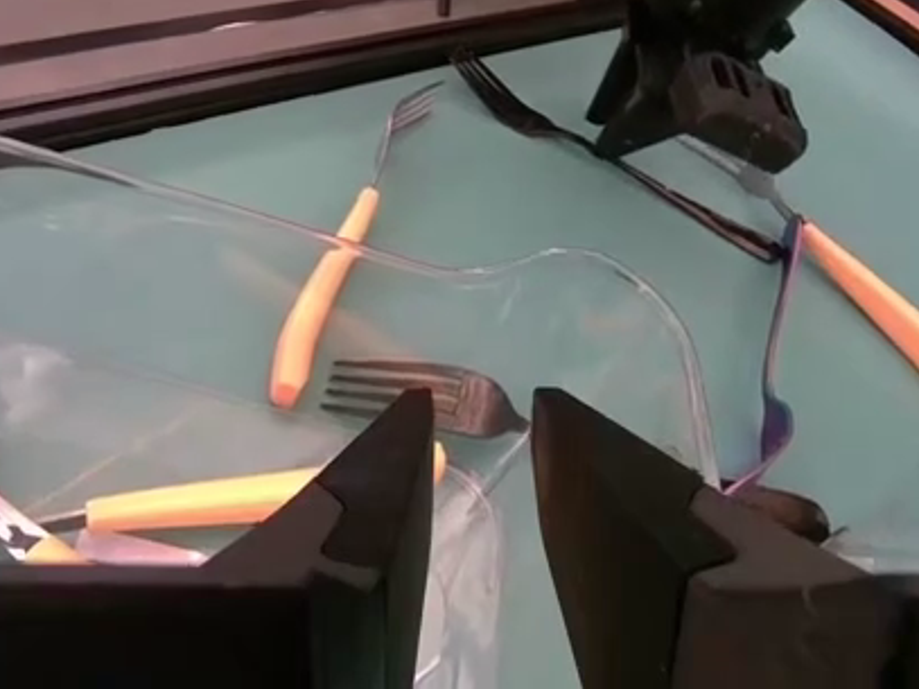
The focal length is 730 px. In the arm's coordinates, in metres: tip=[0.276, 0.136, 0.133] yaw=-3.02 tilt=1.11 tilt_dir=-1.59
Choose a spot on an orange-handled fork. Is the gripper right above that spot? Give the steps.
Orange-handled fork: pixel (224, 495)
Spot straight below the gripper: (317, 676)
Offset right in the picture ≈ -0.035 m
Offset up in the picture ≈ 0.042 m
Picture right, in the arm's axes = (cos(yaw), sin(yaw)) = (cos(-3.02), sin(-3.02)) = (-0.993, -0.121)
Picture up, in the arm's axes = (-sin(yaw), cos(yaw)) = (0.121, -0.993)
Move = offset right × picture right + offset up × picture up = -0.035 × (-0.993, -0.121) + 0.042 × (0.121, -0.993) = (0.040, -0.037) m
New position = tip + move = (0.276, 0.136) + (0.040, -0.037) = (0.316, 0.099) m
Length of the move = √(0.040² + (-0.037)²) = 0.054 m
Lined up (within 0.02 m)? 0.054 ≥ 0.02, so no
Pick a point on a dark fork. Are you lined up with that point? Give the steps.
Dark fork: pixel (737, 231)
Spot straight below the gripper: (317, 676)
Offset right in the picture ≈ 0.205 m
Offset up in the picture ≈ 0.227 m
Picture right, in the arm's axes = (cos(yaw), sin(yaw)) = (cos(-3.02), sin(-3.02)) = (-0.993, -0.121)
Picture up, in the arm's axes = (-sin(yaw), cos(yaw)) = (0.121, -0.993)
Move = offset right × picture right + offset up × picture up = 0.205 × (-0.993, -0.121) + 0.227 × (0.121, -0.993) = (-0.176, -0.250) m
New position = tip + move = (0.276, 0.136) + (-0.176, -0.250) = (0.100, -0.114) m
Length of the move = √((-0.176)² + (-0.250)²) = 0.306 m
Lined up (within 0.02 m)? 0.306 ≥ 0.02, so no
